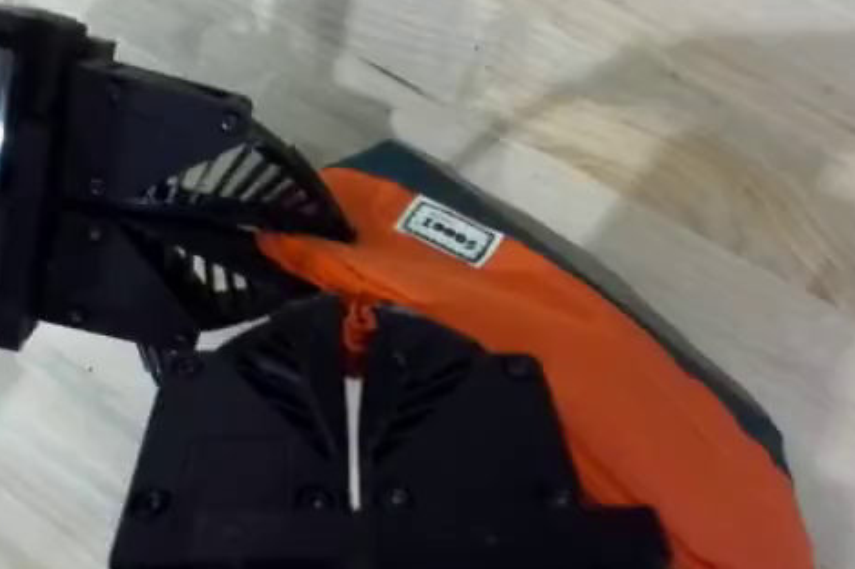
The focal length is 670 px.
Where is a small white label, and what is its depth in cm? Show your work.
Pixel: (434, 223)
Endpoints: (405, 210), (492, 253)
Size in the image = sqrt((492 - 405)^2 + (253 - 210)^2) = 97 px
True size ≈ 3.7 cm
Distance = focal length * true size / size in the image = 670 * 3.7 / 97 = 25.6 cm
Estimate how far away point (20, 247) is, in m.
0.195
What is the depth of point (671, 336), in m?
0.272
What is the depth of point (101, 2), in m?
0.336
